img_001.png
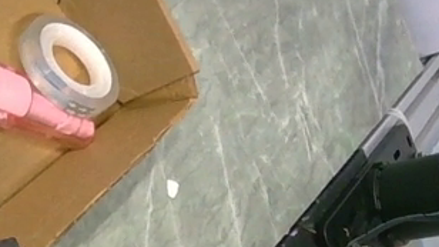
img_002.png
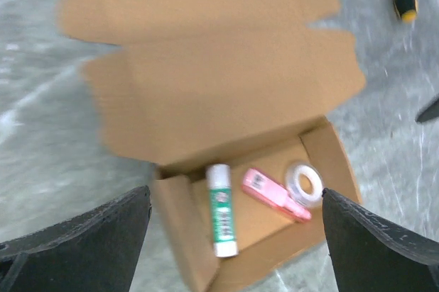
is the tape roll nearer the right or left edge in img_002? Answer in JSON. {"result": "right"}
